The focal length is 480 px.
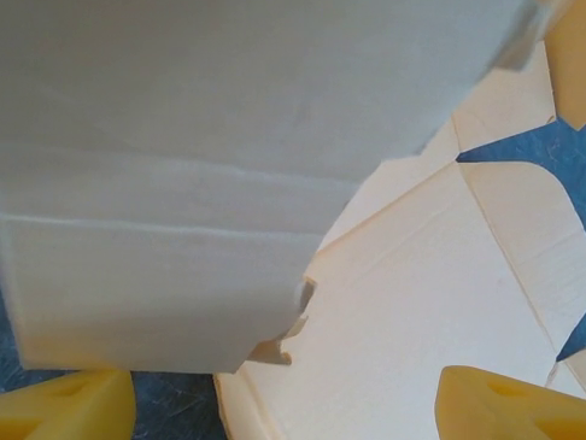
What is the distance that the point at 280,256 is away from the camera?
7.3cm

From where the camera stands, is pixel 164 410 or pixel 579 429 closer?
pixel 579 429

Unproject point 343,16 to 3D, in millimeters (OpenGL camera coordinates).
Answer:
(5, 20, -47)

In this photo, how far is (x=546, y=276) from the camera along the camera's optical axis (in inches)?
9.19

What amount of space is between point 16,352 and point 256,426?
6.7 cm

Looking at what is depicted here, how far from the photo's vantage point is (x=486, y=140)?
22.5 cm

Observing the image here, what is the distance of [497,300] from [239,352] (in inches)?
6.03

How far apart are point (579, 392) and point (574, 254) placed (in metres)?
0.072

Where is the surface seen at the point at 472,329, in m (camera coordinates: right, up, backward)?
(0.072, -0.044, -0.195)

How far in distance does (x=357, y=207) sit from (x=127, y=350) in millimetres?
114

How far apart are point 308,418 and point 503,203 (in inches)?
5.85

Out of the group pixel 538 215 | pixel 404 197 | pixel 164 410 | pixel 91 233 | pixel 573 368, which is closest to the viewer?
pixel 91 233

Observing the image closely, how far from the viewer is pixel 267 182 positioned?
2.42 inches

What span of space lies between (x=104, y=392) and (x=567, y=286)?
0.764 ft

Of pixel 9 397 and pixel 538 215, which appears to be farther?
pixel 538 215

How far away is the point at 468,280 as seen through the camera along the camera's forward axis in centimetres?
20.3

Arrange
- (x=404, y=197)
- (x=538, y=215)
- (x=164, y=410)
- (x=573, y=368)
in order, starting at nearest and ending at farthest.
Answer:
1. (x=164, y=410)
2. (x=404, y=197)
3. (x=573, y=368)
4. (x=538, y=215)

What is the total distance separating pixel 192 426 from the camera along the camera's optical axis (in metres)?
0.127

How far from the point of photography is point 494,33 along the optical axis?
5.1cm

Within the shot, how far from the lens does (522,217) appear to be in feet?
0.782

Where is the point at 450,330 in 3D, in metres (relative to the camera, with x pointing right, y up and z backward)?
(0.062, -0.043, -0.188)

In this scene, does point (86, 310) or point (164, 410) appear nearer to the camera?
point (86, 310)

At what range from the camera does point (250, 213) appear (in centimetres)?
6.5
